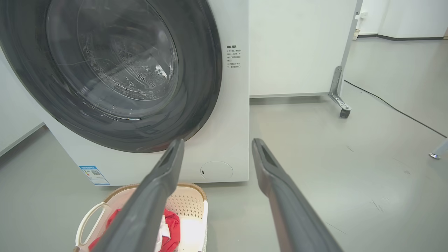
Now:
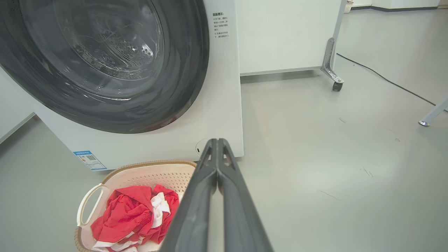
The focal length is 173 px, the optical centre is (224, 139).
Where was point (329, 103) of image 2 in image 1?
[337, 129]
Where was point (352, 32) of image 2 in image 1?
[359, 60]
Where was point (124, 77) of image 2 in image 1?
[138, 97]
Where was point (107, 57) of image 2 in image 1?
[123, 77]
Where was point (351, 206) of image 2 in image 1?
[360, 242]
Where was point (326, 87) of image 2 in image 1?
[333, 113]
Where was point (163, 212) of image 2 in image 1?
[163, 237]
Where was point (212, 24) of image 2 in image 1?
[226, 55]
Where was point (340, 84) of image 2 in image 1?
[347, 112]
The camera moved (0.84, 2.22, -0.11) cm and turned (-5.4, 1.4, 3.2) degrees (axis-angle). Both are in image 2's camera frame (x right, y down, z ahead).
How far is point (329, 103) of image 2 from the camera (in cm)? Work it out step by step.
Same point in image 1: (337, 129)
Lens distortion: small
Without the rotation = (337, 129) rotated by (5.4, -1.4, -3.2) degrees = (331, 107)
Parallax in y = 107 - 103 = 4 px, too small to triangulate
Estimated depth: about 88.1 cm
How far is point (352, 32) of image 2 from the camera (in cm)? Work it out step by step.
Same point in image 1: (359, 60)
Lens distortion: too large to triangulate
Estimated depth: about 173.9 cm
